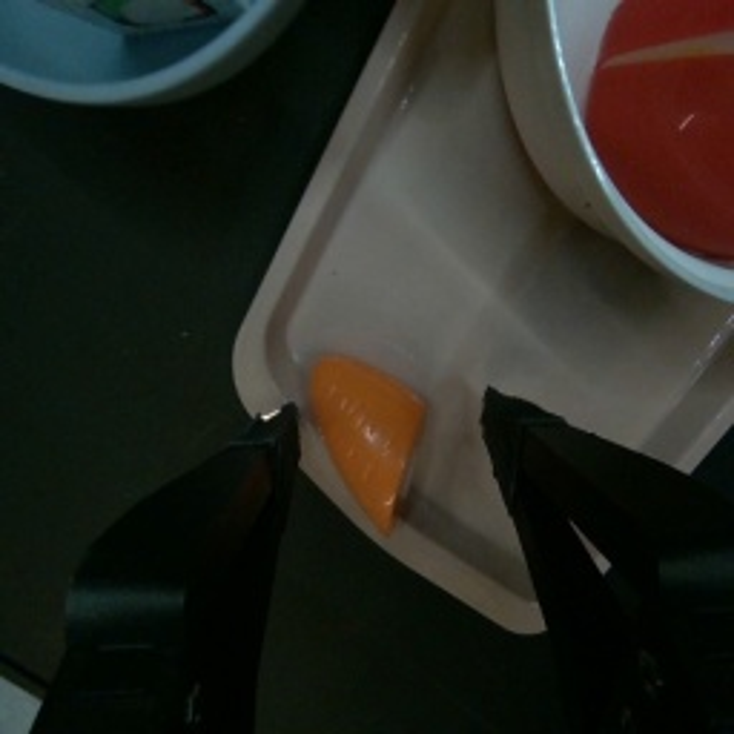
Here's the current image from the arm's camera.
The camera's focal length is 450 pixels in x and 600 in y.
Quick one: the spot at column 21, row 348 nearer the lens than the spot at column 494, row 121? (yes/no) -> no
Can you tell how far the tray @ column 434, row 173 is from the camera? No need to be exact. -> 15 centimetres
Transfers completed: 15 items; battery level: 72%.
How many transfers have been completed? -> 15 items.
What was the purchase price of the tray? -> The photo cannot show its price.
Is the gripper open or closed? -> The gripper is open, with its two jaws apart.
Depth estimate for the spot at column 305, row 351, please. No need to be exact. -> 16 centimetres
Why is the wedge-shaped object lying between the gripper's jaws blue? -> It is orange, not blue.
